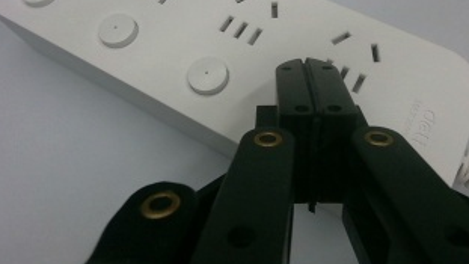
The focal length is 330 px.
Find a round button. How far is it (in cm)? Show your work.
Location: (207, 76)
Opposite edges: (187, 76), (228, 76)
Size in the image = 228 - 187 = 41 px
Actual size: about 1.4 cm
Distance = focal length * actual size / size in the image = 330 * 1.4 / 41 = 11.3 cm
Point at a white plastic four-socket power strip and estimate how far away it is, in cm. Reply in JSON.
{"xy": [168, 23], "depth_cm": 12.6}
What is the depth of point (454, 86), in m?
0.112
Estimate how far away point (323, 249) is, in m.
0.121
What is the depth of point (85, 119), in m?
0.144
